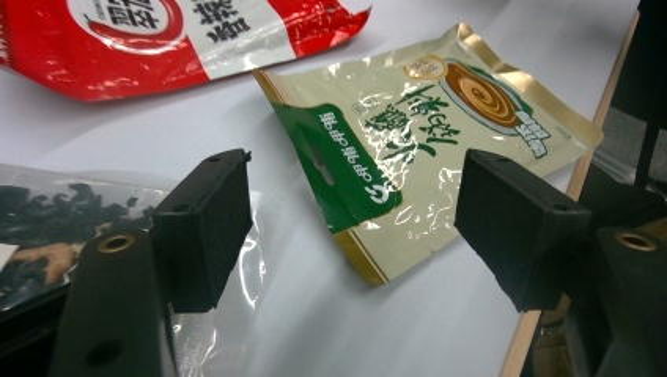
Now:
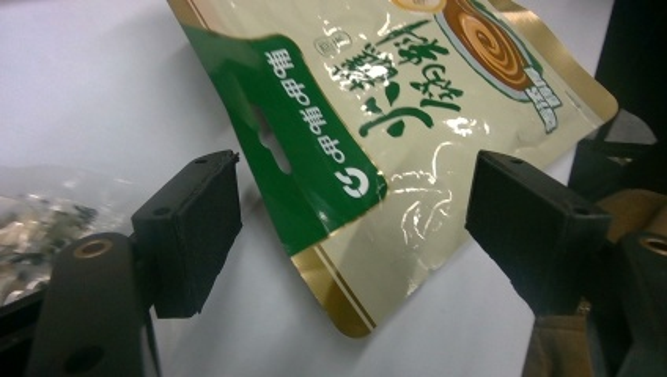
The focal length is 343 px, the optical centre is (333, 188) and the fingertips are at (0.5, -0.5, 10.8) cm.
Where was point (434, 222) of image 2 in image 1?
[438, 221]
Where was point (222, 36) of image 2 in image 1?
[292, 107]
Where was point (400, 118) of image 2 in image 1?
[411, 151]
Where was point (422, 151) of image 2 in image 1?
[428, 173]
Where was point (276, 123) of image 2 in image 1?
[325, 157]
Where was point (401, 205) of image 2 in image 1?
[413, 209]
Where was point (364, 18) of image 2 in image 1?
[386, 88]
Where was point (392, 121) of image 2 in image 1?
[405, 153]
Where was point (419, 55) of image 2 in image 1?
[426, 109]
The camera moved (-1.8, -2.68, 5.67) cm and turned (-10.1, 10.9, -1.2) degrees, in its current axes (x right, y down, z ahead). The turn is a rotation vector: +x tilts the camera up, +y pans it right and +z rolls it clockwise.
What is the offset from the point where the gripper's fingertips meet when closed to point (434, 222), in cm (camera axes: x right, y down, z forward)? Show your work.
Match in image 1: (438, 221)
Lens distortion: small
Corrected for the turn = (438, 221) rotated by (10.1, -10.9, 1.2) degrees = (369, 162)
Parallax in x = 369 - 434 = -65 px
Pixels from centre = 369 - 333 = 36 px
Depth = (focal length * move right - pixels from centre * move ahead) / parallax = (343 * (-1.8) - 36 * 5.67) / (-65) = (-617.4 - 204.12) / (-65) = -821.52 / (-65) = 12.6 cm
Right of the camera = (x - centre x) * depth / focal length = (434 - 333) * 12.6 / 343 = 3.7 cm
Down from the camera = (y - centre y) * depth / focal length = (222 - 188) * 12.6 / 343 = 1.2 cm
From the fingertips = (right, down, depth) - fingertips = (3.7, 1.2, 12.6) - (0.5, -0.5, 10.8) = (3.2, 1.7, 1.8) cm
Would closing now pinch that exact spot? no
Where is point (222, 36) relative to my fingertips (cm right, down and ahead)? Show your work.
Match in image 1: (292, 107)
Lens distortion: small
Corrected for the turn = (292, 107) rotated by (10.1, -10.9, 1.2) degrees = (221, 33)
Parallax in y = 33 - 36 = -3 px, too small to triangulate
Depth by eye: about 11.3 cm
Right of the camera = (x - centre x) * depth / focal length = (222 - 333) * 11.3 / 343 = -3.7 cm
Down from the camera = (y - centre y) * depth / focal length = (36 - 188) * 11.3 / 343 = -5.0 cm
From the fingertips = (right, down, depth) - fingertips = (-3.7, -5.0, 11.3) - (0.5, -0.5, 10.8) = (-4.2, -4.5, 0.5) cm
Would closing now pinch that exact spot? no
